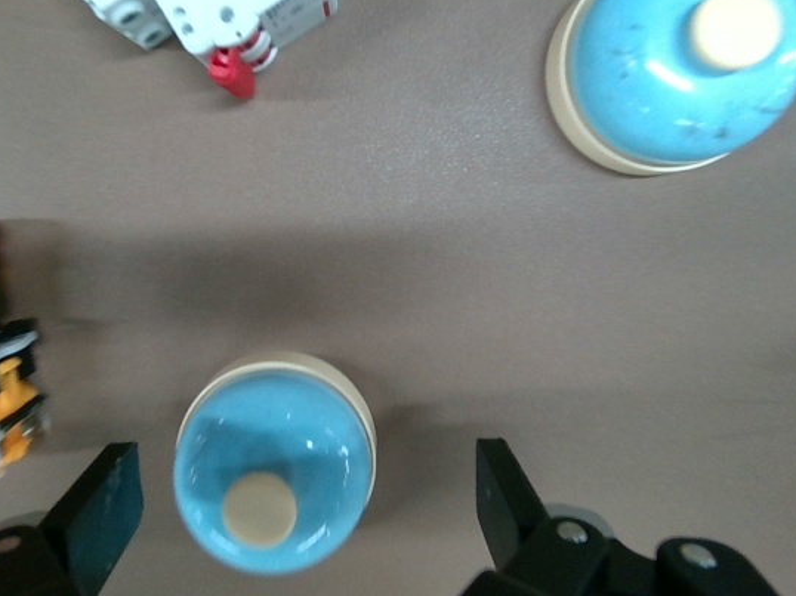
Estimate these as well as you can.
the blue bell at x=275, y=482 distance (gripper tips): 1.4 centimetres
